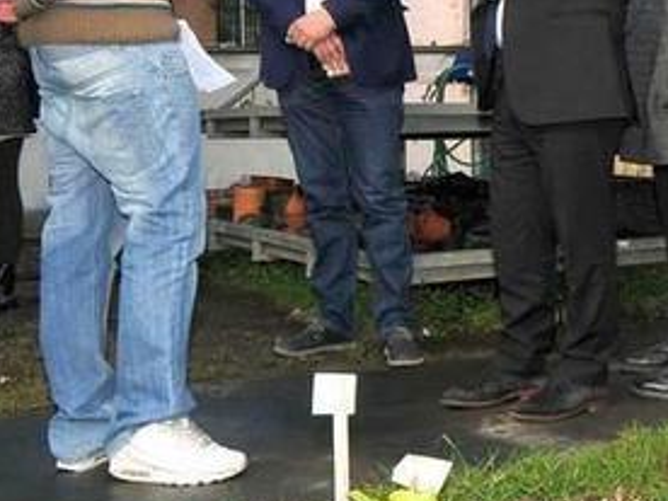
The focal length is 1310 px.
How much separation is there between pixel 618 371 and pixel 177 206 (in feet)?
5.76

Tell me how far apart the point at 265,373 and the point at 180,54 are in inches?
63.6

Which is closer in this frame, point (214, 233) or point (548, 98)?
point (548, 98)

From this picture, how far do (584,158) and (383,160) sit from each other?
43.3 inches

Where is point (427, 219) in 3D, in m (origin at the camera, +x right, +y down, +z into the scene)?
(0.42, -0.14, 5.88)

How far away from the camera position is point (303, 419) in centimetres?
403

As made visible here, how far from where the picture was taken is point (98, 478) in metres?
3.51

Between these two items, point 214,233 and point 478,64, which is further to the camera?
point 214,233

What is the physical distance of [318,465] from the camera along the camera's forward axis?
3510 mm

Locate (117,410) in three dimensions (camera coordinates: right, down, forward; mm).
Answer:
(-530, 393, 3464)

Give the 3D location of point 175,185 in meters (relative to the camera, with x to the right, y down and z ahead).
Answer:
(-0.38, -0.16, 3.29)

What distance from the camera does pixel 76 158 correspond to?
344 centimetres

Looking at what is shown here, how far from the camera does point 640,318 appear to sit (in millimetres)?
5475

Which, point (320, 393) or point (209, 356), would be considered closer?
point (320, 393)

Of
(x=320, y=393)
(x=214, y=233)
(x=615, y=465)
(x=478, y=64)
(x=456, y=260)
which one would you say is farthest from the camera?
(x=214, y=233)

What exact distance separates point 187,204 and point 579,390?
50.5 inches

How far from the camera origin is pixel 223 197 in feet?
26.3

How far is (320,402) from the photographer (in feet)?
8.14

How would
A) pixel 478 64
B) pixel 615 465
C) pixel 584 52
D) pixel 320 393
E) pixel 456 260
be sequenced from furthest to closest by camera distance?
pixel 456 260, pixel 478 64, pixel 584 52, pixel 615 465, pixel 320 393

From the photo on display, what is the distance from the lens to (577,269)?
148 inches

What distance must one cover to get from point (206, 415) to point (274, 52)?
1.38 meters

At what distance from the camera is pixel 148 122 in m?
3.26

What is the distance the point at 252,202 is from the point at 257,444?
3.32 meters
